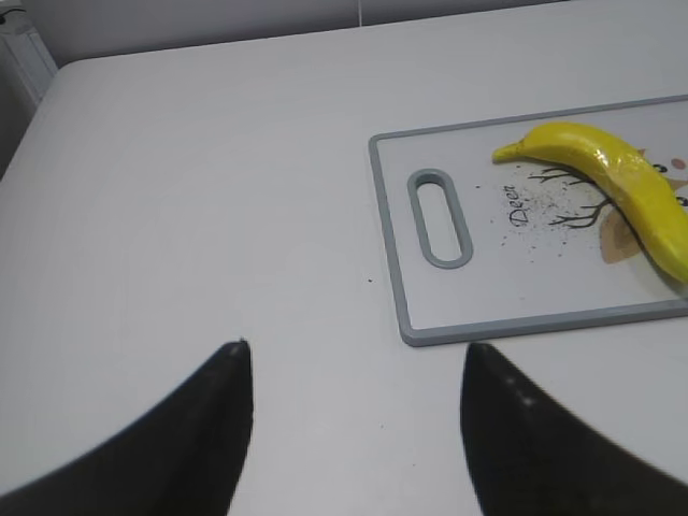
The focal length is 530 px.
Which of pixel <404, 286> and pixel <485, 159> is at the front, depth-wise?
Pixel <404, 286>
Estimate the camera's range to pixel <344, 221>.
Approximately 45.2 centimeters
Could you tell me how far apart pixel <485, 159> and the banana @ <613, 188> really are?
Approximately 10.8 centimeters
